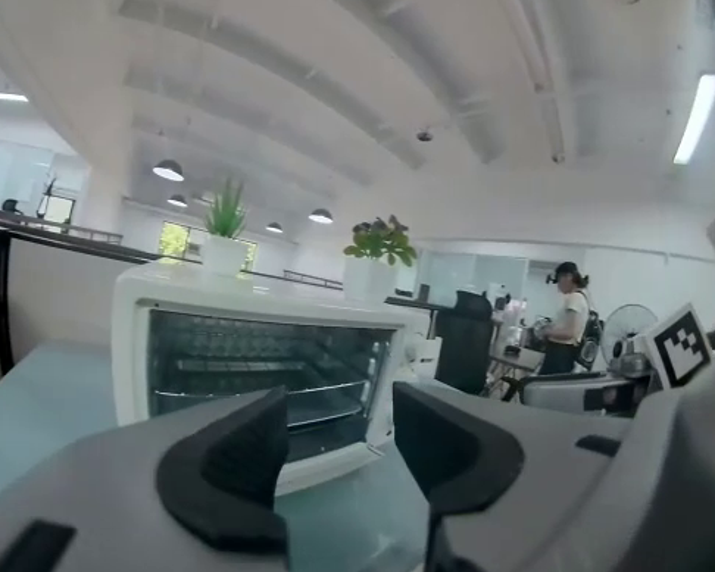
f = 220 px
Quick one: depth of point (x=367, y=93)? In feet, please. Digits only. 8.2
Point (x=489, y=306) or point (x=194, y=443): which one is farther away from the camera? point (x=489, y=306)
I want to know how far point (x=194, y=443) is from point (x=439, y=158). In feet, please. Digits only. 15.1
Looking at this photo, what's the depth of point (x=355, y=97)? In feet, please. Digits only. 8.5
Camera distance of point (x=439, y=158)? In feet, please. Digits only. 11.9
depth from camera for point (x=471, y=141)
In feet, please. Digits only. 9.5
